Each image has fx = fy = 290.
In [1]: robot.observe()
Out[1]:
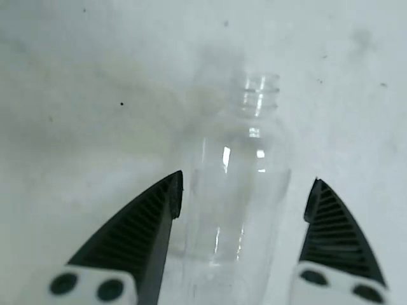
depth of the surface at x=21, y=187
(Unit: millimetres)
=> 140 mm
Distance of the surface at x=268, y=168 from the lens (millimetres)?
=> 146 mm
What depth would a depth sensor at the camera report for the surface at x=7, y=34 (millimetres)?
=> 119 mm
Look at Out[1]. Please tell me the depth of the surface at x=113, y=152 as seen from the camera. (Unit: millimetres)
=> 139 mm
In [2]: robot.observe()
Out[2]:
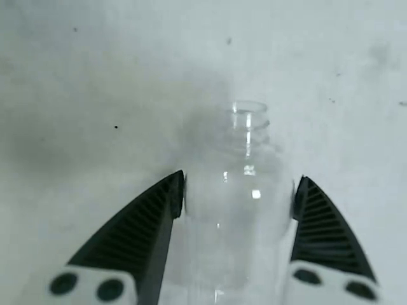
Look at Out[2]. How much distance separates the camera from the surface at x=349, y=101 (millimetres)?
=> 127 mm
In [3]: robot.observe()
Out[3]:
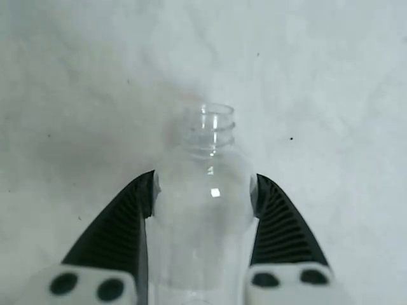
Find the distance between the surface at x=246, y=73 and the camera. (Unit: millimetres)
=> 120 mm
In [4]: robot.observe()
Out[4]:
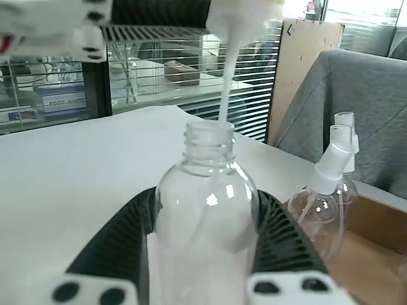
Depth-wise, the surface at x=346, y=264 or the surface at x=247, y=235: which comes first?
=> the surface at x=247, y=235
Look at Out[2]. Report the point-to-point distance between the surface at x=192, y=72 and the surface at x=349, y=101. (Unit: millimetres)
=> 70 mm
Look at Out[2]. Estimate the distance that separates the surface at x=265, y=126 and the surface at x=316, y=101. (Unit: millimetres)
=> 24 mm
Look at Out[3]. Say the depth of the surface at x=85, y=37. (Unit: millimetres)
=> 117 mm
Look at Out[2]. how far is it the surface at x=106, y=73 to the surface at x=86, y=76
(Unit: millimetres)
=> 8 mm
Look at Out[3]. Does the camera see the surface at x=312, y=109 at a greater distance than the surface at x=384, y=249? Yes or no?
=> no
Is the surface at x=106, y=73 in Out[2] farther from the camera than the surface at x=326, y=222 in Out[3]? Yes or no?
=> no
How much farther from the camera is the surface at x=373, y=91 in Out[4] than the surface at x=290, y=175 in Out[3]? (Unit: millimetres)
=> 312 mm
